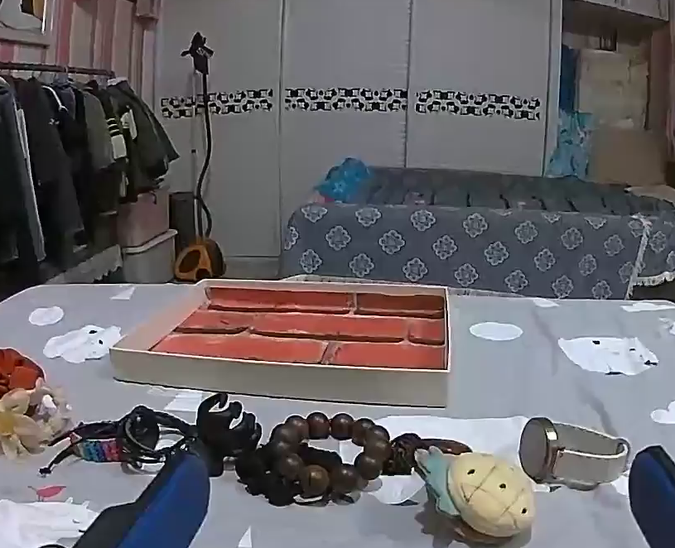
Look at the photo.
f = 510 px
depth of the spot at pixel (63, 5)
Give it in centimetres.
239.7 centimetres
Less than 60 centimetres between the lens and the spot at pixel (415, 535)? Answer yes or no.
yes
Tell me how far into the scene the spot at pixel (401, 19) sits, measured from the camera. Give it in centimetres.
334.4 centimetres
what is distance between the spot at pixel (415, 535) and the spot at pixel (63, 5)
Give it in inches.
127.3 inches
